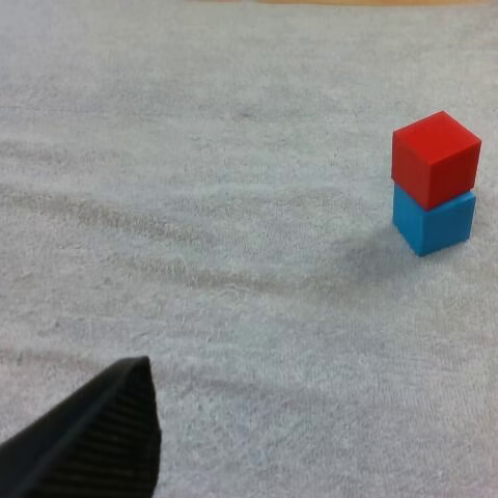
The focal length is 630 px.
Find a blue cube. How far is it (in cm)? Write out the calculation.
Position in the image: (442, 227)
Opposite edges: (393, 218), (471, 226)
Apparent size = √((471 − 393)² + (226 − 218)²) = 78 px
Real size ≈ 5.3 cm
Distance = focal length × real size / apparent size = 630 × 5.3 / 78 = 42.8 cm
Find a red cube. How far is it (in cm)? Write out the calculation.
Position in the image: (435, 150)
Opposite edges: (394, 179), (478, 138)
Apparent size = √((478 − 394)² + (179 − 138)²) = 93 px
Real size ≈ 6.0 cm
Distance = focal length × real size / apparent size = 630 × 6.0 / 93 = 40.6 cm
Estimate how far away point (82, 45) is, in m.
0.615
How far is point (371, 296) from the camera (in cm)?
40.2
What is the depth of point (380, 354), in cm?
37.4
